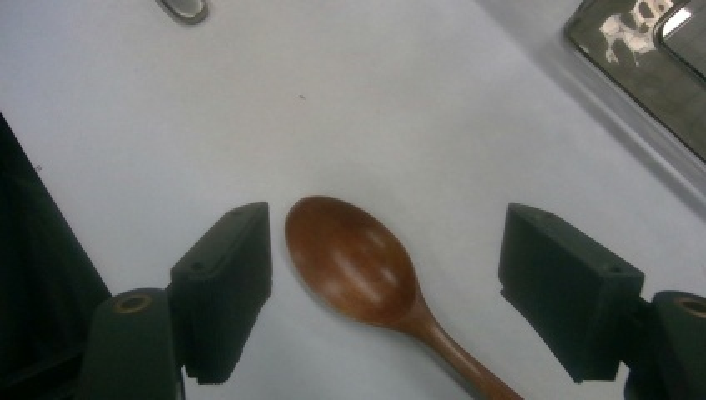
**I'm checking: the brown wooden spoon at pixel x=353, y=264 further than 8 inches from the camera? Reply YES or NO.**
NO

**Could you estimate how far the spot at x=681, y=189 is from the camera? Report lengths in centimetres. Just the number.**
17.5

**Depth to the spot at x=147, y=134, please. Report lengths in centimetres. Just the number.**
18.4

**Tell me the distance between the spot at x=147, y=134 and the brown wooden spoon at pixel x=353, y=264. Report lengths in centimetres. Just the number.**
12.6

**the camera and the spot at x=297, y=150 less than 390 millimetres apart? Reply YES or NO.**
YES

